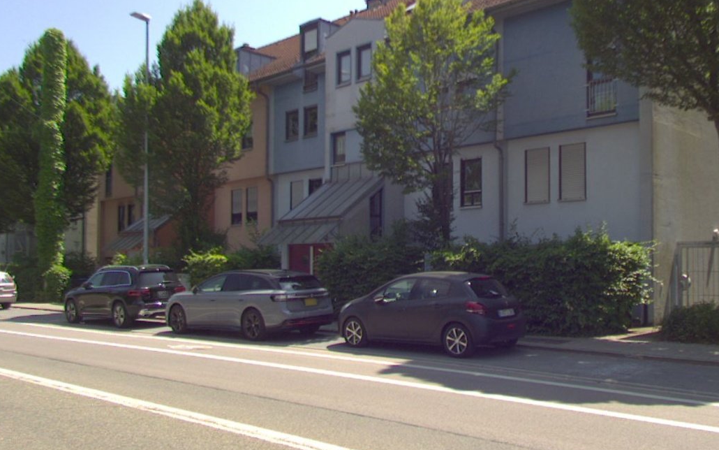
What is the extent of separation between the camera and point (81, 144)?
108 ft

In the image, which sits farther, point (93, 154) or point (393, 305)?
point (93, 154)

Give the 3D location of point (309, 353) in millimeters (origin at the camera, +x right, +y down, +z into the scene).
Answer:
(-953, 2430, 13567)

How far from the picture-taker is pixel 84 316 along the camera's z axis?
20.9m

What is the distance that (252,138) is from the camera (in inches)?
1156

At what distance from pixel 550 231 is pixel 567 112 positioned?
3182mm

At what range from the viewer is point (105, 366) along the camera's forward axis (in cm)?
1074

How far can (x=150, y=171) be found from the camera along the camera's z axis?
26061 millimetres

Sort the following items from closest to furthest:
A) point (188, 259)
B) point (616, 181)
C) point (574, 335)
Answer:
point (574, 335) < point (616, 181) < point (188, 259)

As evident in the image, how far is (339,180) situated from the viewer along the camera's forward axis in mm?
24213

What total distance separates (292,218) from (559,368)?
13673 mm

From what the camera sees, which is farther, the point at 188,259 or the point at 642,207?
the point at 188,259

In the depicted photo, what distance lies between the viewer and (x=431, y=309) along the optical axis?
12502mm

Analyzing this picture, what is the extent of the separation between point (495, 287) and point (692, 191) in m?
9.32

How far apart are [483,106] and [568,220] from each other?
14.2ft

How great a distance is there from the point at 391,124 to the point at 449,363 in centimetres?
852

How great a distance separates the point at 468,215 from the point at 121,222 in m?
24.0

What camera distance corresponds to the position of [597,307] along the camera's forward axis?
14220mm

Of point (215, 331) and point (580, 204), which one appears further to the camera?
point (580, 204)

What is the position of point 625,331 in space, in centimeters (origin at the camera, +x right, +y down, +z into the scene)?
(593, 230, 1505)

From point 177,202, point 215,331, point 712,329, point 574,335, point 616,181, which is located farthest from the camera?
point 177,202

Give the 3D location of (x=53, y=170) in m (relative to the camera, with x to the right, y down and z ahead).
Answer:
(-13.40, -2.28, 31.74)

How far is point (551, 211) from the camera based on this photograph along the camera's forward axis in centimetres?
1914
